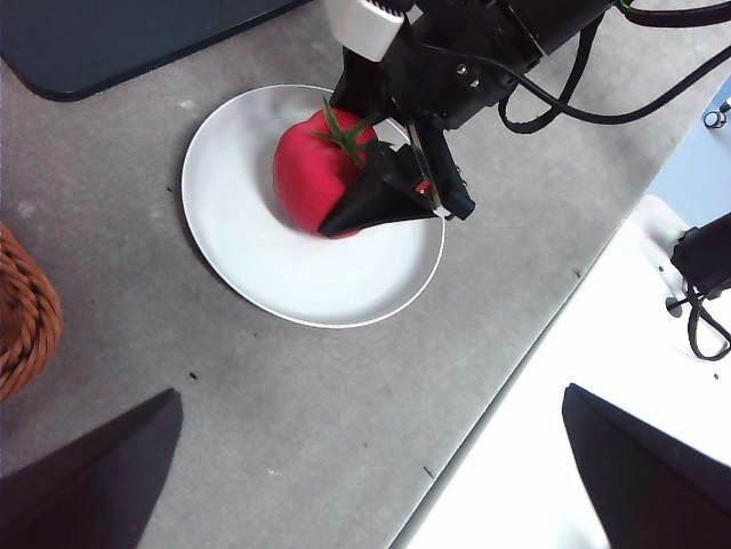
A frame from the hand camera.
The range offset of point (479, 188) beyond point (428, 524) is 0.118 m.
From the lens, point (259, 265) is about 0.339 m away.
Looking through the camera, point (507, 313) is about 0.407 m away.
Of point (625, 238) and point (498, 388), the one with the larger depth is point (625, 238).
